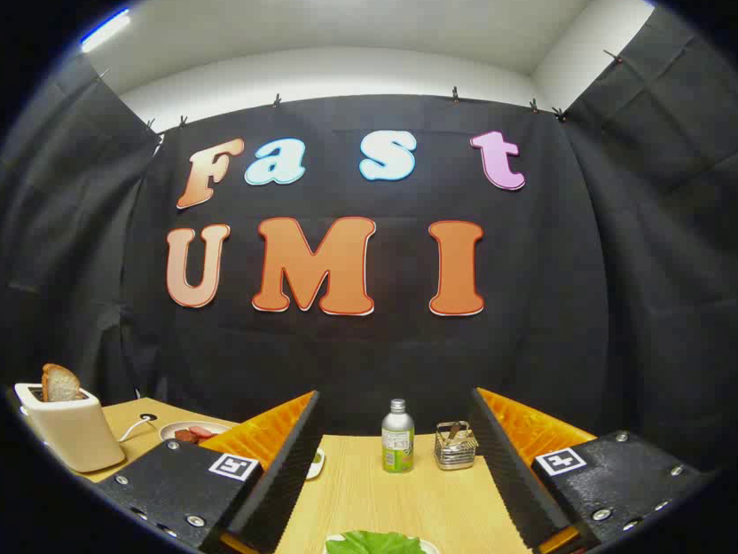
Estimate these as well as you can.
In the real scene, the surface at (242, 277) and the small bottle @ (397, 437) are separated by 695mm, point to point.
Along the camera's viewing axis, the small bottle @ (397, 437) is 425mm out.
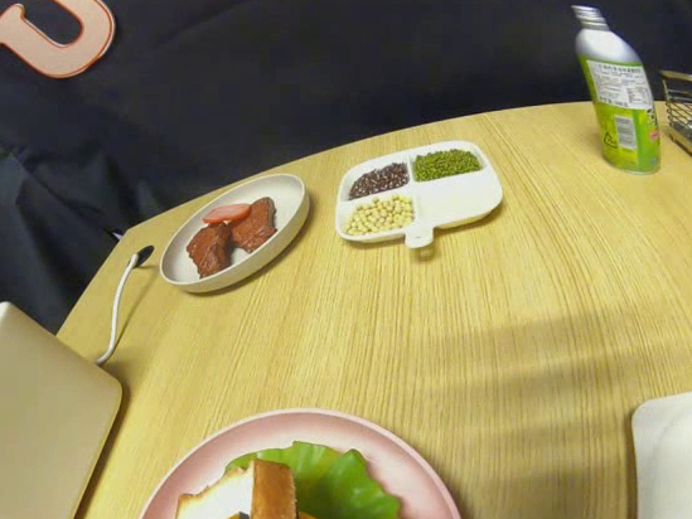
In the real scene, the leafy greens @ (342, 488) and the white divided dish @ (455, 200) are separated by 284mm, point to point.
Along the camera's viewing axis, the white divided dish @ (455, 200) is 362mm out.
